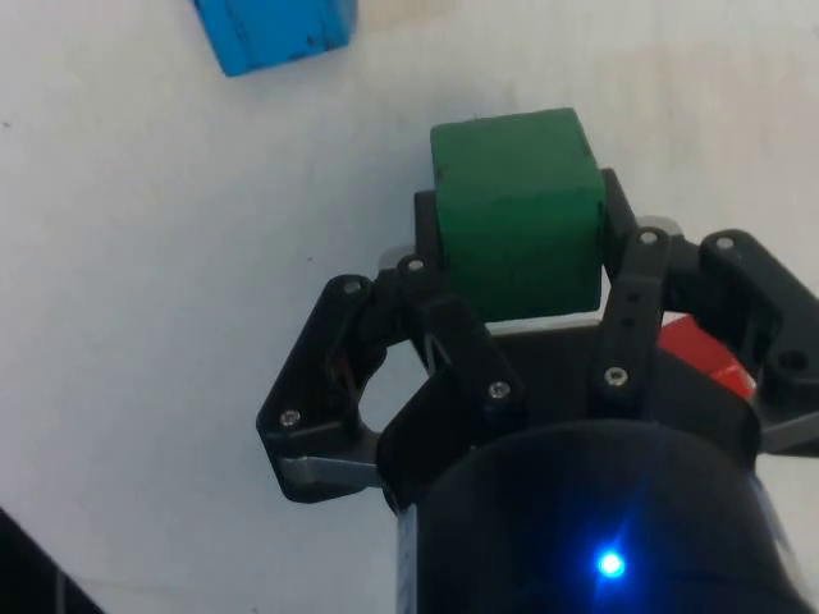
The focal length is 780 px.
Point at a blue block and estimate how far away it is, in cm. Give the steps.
Position in the image: (254, 35)
Endpoints: (210, 37), (349, 37)
Size in pixels = 349 - 210 = 139 px
True size ≈ 5.0 cm
Distance from the camera = focal length · true size / size in pixels = 780 · 5.0 / 139 = 28.1 cm
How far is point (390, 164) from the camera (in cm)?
36.4
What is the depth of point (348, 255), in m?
0.40
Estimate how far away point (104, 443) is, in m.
0.49
